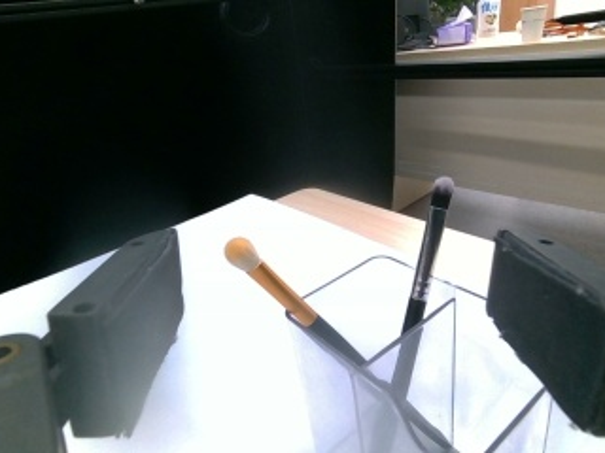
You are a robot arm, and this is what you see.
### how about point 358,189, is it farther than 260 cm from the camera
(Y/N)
N

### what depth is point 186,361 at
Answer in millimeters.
approximately 299 mm

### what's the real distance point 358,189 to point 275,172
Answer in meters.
approximately 0.316 m

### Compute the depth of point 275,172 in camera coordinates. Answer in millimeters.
approximately 1471 mm

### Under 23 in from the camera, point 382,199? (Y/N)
N

